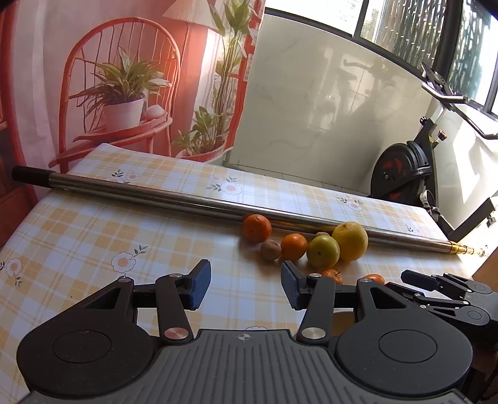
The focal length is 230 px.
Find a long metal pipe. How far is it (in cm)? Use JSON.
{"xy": [166, 199], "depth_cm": 31.8}
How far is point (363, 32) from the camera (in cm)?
100.9
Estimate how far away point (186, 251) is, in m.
0.282
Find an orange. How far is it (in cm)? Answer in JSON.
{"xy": [256, 227], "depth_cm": 30.1}
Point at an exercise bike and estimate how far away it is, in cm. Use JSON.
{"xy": [403, 176], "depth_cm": 103.6}
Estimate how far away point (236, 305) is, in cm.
23.8
